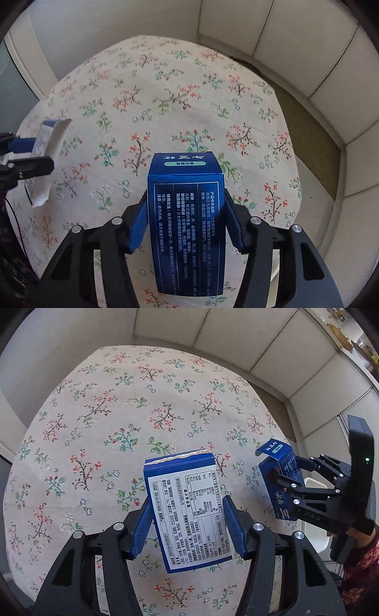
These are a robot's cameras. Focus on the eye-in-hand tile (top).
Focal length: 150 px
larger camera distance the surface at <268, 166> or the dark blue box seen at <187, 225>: The surface at <268, 166>.
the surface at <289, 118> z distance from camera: 58.3 cm.
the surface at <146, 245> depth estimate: 14.9 cm.
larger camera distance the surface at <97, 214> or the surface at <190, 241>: The surface at <97, 214>.
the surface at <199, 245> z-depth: 9.1 cm.
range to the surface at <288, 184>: 19.3 cm.
